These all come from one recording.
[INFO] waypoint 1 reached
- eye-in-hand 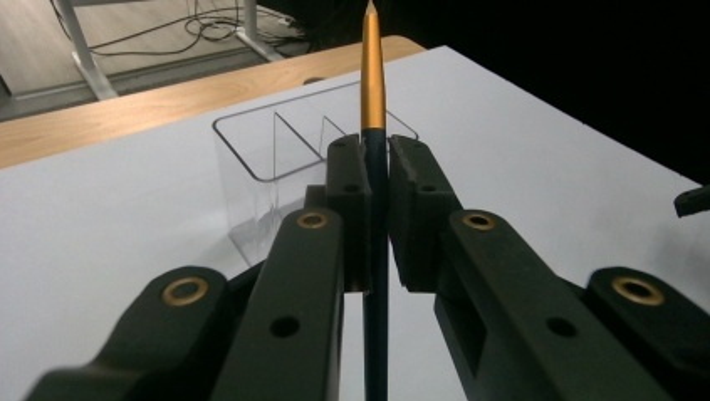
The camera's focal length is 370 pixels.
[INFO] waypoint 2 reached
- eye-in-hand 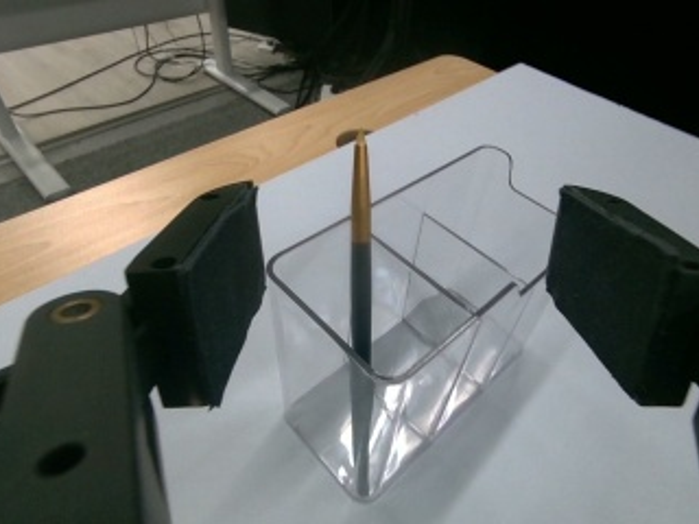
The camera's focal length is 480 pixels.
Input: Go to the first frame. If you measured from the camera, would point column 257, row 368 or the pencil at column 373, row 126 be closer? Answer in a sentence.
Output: Point column 257, row 368 is nearer the lens.
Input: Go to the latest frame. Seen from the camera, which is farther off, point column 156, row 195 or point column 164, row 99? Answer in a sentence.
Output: Point column 164, row 99 lies farther out.
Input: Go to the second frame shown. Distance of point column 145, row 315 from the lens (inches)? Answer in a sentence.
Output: That's 3.1 inches.
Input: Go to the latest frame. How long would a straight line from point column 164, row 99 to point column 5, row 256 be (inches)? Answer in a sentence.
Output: It's about 60.7 inches.
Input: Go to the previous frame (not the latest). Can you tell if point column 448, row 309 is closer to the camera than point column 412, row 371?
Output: Yes.
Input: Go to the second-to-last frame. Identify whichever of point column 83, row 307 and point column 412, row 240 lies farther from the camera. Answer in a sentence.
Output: Point column 83, row 307 lies farther out.
